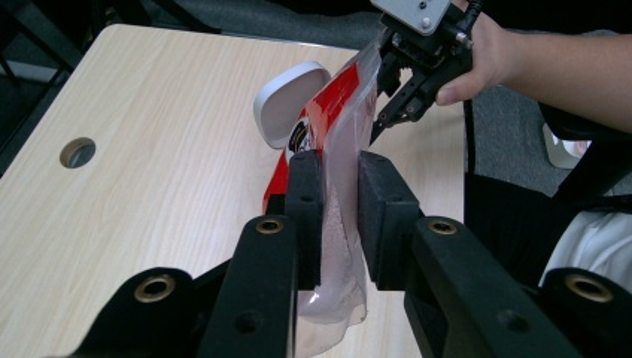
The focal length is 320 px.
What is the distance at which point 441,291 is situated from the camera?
63mm

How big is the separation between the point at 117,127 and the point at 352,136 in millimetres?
462

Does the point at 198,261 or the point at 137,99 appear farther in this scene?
the point at 137,99

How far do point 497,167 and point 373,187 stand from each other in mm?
1116

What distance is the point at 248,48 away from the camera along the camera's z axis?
0.516 metres

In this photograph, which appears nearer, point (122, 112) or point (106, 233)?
point (106, 233)

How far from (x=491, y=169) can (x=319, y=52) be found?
2.607 ft

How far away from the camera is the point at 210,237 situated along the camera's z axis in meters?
0.384

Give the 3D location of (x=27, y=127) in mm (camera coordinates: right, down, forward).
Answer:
(-1133, -203, 1262)

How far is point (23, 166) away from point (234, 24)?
4.014ft

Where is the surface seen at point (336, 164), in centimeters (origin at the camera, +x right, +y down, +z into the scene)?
(0.7, -0.5, 10.7)

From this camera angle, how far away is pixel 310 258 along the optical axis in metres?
0.087

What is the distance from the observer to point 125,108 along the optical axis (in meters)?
0.474

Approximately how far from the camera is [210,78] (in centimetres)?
49.3

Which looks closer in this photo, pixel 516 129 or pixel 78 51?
pixel 516 129

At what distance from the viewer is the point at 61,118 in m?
0.470

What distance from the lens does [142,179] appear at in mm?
422

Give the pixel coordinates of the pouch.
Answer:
[336, 127]
